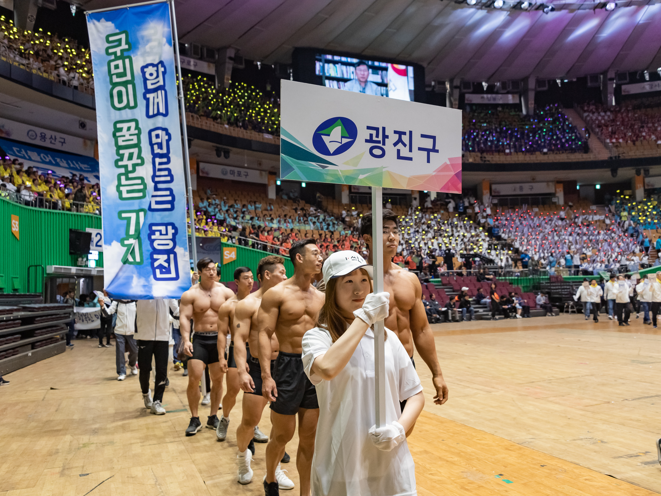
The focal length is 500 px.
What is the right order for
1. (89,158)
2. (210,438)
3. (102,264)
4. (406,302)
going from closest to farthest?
(406,302) < (210,438) < (102,264) < (89,158)

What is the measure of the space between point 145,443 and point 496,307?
1888 cm

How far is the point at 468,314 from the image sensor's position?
2171cm

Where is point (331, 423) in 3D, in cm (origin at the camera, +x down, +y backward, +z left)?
(71, -204, 0)

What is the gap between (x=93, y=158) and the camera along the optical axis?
933 inches

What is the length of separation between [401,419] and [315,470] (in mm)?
424

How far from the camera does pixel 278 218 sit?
26.3 metres

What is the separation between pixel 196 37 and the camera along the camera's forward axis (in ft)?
89.7

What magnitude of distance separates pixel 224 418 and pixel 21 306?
885 centimetres

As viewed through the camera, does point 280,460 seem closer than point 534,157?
Yes

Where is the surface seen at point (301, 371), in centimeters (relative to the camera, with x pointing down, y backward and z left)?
(88, -359, 21)

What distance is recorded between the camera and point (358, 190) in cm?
3297

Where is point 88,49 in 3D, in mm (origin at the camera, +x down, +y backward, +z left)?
(-9151, -23522, 11180)

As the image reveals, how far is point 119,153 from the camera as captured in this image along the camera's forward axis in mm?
6019

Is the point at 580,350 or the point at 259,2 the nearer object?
the point at 580,350

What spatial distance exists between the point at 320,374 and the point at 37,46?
23.7 metres

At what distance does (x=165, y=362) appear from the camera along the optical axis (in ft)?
22.5

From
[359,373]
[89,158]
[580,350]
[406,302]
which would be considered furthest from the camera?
[89,158]

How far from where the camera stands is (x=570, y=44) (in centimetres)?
3143

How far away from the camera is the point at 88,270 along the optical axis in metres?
17.3

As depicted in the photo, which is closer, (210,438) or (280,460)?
(280,460)

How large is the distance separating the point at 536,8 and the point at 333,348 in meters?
31.6

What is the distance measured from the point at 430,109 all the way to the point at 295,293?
2.06m
